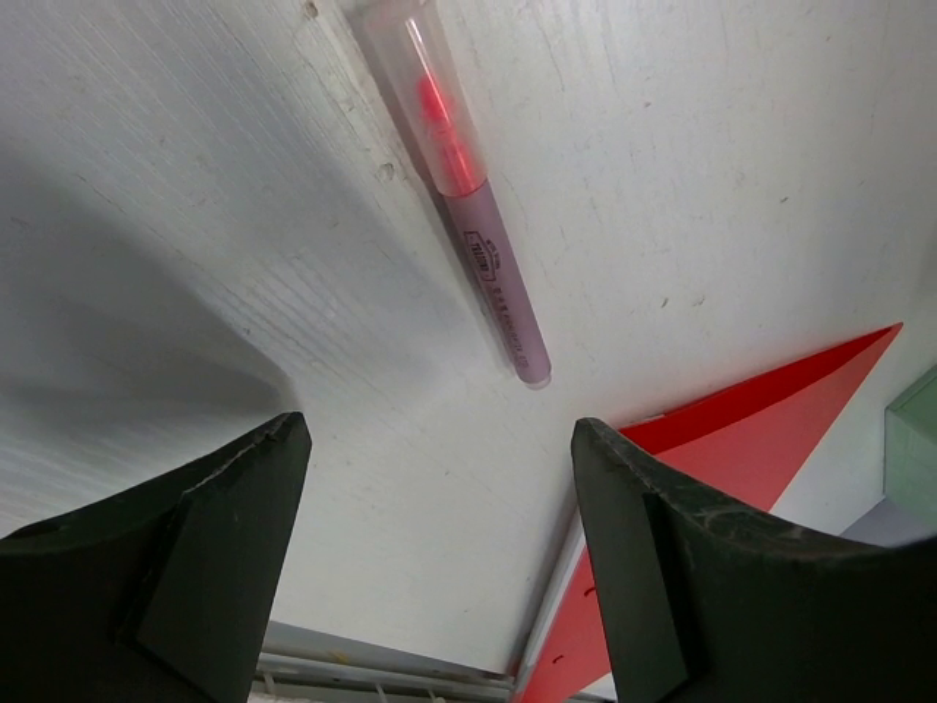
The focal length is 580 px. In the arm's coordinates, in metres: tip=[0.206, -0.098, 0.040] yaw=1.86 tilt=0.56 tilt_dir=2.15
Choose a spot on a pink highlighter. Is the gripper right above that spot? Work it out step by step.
Pink highlighter: pixel (404, 28)
Spot straight below the gripper: (397, 369)
Offset right in the image ≈ 0.007 m
Offset up in the image ≈ 0.087 m
Image right, in the arm's axes = (cos(yaw), sin(yaw)) = (cos(1.86), sin(1.86)) = (-0.285, 0.958)
Image up, in the arm's axes = (-sin(yaw), cos(yaw)) = (-0.958, -0.285)
Move = offset right · image right + offset up · image up = 0.007 · (-0.285, 0.958) + 0.087 · (-0.958, -0.285) = (-0.085, -0.018) m
New position = tip + move = (0.206, -0.098) + (-0.085, -0.018) = (0.121, -0.116) m
Length of the move = √((-0.085)² + (-0.018)²) = 0.087 m
Lined up (within 0.02 m)? 0.087 ≥ 0.02, so no
